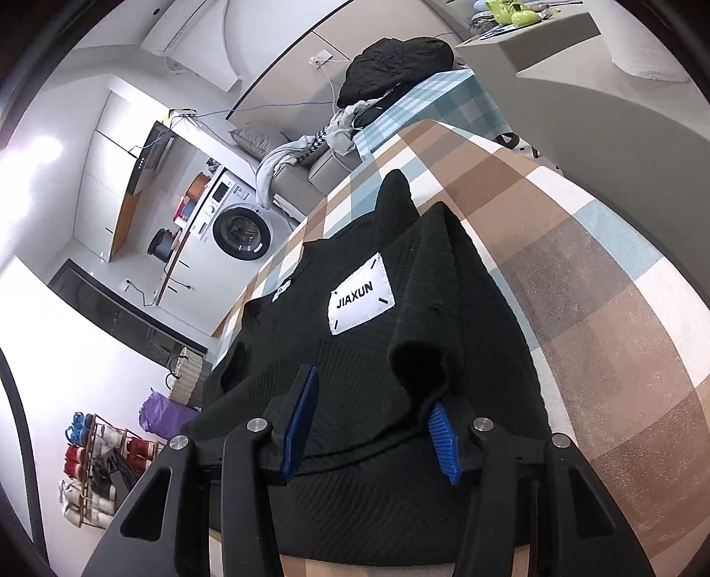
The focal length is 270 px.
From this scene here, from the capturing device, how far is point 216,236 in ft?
6.793

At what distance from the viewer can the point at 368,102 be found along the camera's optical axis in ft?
3.938

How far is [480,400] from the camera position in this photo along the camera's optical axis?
0.112m

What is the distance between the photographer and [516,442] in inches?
2.68

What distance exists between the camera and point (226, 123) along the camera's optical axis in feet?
5.622

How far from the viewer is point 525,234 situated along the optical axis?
15.5cm

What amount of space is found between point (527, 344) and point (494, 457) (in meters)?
0.085

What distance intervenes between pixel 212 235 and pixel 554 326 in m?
2.574

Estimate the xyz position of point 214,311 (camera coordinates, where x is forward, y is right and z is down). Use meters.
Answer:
(2.899, -1.823, 0.069)

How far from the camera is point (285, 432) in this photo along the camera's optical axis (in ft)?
0.251

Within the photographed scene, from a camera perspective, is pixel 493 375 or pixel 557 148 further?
pixel 557 148

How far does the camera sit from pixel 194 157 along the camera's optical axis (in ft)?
6.544

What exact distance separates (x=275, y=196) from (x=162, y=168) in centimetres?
170.0

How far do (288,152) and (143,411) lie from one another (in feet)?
6.658

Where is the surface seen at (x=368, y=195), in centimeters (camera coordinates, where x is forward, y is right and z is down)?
(37.7, 0.4, -16.3)

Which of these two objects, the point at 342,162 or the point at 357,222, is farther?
the point at 342,162

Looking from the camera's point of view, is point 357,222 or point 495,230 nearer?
point 495,230

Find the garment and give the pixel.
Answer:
(355,390)

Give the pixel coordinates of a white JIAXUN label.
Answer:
(360, 294)
